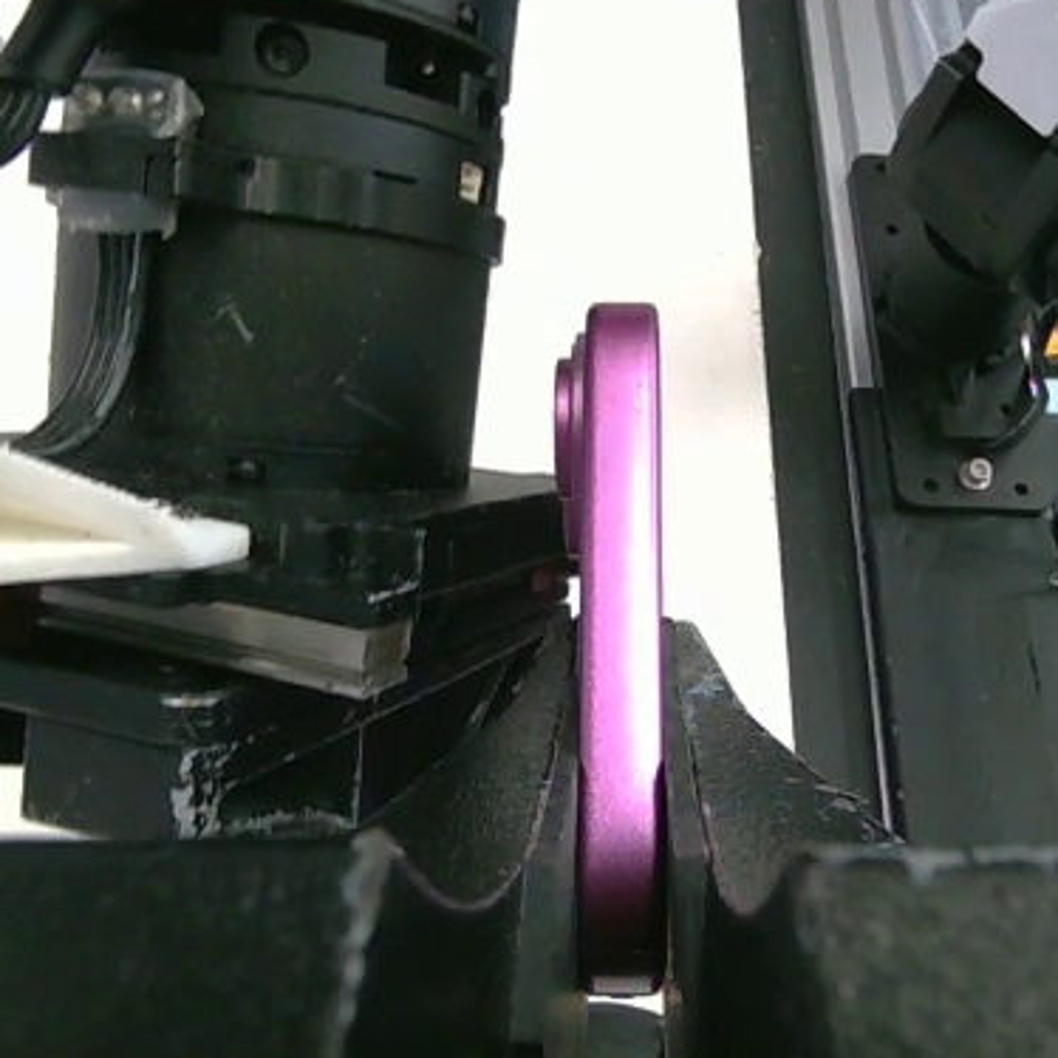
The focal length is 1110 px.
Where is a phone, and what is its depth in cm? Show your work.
Pixel: (620, 533)
Edge pixels: (614, 303), (625, 985)
Apparent size = sqrt((625 - 614)**2 + (985 - 303)**2) = 682 px
Physical size ~ 6.9 cm
Distance = focal length * physical size / apparent size = 1110 * 6.9 / 682 = 11.2 cm
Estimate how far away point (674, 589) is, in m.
0.441
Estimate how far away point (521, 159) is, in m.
0.536
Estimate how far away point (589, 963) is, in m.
0.098
